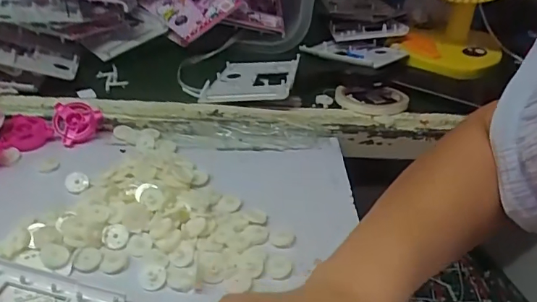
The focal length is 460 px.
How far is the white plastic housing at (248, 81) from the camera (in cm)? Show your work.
Edges: (203, 86), (295, 76)
Real span ≈ 13.0 cm
Apparent span = √((295 - 203)² + (86 - 76)²) = 93 px
Distance from the camera = focal length · real span / apparent span = 460 · 13.0 / 93 = 64.3 cm
